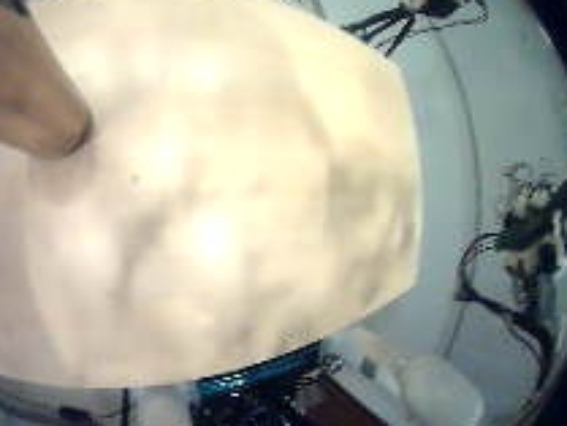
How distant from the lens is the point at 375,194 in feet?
1.53

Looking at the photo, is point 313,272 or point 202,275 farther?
point 313,272

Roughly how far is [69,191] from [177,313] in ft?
0.71

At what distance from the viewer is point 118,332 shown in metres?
0.19

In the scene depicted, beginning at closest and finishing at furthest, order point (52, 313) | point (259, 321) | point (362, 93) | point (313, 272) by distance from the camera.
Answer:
point (52, 313), point (259, 321), point (313, 272), point (362, 93)

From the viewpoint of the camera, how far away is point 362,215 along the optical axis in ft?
1.44

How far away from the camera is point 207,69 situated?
246 mm

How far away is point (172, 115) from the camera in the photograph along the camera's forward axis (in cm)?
22.2

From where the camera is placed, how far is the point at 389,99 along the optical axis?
1.732 feet

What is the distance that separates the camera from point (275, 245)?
317mm

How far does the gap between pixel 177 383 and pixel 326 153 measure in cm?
47.3

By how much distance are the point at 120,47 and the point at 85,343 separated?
0.43m

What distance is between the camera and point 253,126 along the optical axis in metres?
0.29

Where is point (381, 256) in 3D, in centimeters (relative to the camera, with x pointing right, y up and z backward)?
(24.3, -10.3, -49.4)

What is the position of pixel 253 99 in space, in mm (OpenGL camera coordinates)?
(-38, 176, -289)

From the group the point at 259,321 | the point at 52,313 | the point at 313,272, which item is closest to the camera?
the point at 52,313

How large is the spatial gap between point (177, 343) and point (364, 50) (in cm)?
80.3

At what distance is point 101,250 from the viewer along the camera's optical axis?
0.18 metres

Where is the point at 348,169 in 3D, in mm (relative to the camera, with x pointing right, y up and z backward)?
(132, 85, -409)

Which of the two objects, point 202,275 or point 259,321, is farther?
point 259,321

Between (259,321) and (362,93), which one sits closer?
(259,321)

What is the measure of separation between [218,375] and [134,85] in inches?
19.77

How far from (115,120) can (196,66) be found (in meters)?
0.14
